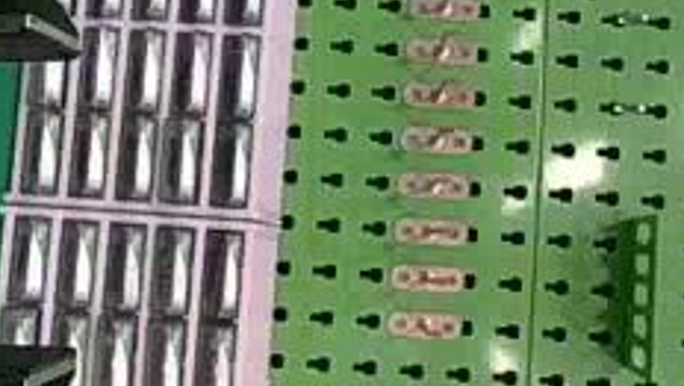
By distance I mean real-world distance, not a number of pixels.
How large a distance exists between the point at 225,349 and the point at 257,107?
8.16 inches

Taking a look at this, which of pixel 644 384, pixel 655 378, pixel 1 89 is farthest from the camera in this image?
pixel 644 384

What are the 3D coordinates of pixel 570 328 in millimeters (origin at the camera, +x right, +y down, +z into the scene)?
(243, 144, 670)

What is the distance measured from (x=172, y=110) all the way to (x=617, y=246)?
47.4cm

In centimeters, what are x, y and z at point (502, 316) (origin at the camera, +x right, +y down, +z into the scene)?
(17.2, 13.2, 67.4)

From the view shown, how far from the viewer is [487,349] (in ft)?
2.21

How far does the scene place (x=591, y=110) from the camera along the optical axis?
0.69 meters

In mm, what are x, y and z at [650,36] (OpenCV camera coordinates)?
(340, -172, 695)

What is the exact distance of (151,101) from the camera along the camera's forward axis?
0.55 m

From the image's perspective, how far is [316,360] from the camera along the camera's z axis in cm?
69.3

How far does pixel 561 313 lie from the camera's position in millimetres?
672

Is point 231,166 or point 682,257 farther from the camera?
point 682,257

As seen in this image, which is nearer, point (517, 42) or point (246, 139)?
point (246, 139)

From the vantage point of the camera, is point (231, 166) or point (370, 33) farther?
point (370, 33)

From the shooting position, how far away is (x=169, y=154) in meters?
0.55

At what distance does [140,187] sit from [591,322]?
1.564 feet

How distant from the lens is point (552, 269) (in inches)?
26.65

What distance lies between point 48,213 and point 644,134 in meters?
0.60

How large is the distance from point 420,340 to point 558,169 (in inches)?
9.35

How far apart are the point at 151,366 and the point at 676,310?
52.8cm

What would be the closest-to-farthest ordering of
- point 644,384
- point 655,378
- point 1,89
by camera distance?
point 1,89
point 655,378
point 644,384

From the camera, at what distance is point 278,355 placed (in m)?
0.69

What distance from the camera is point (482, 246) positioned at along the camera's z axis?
68.2cm
